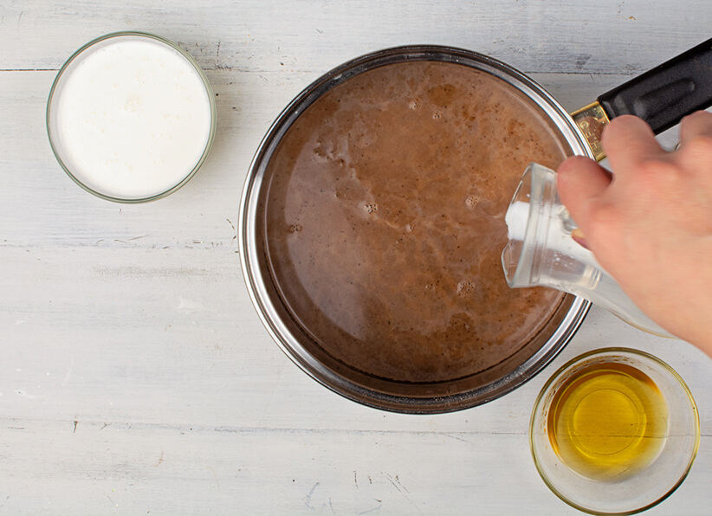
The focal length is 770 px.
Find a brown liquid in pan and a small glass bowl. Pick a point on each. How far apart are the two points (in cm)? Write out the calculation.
Brown liquid in pan: at (408, 220), depth: about 38.0 cm
Small glass bowl: at (58, 92), depth: about 40.8 cm
Offset across the image: about 19.8 cm
Depth offset = 40.8 - 38.0 = 2.8 cm
Total distance = sqrt(offset across the image^2 + depth offset^2) = sqrt(19.8^2 + 2.8^2) = 20.0 cm
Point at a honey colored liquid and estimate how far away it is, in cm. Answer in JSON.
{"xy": [608, 422], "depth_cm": 42.7}
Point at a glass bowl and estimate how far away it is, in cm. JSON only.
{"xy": [130, 117], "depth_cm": 40.8}
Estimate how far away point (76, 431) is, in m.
0.435
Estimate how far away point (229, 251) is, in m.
0.421
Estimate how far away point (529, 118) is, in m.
0.382
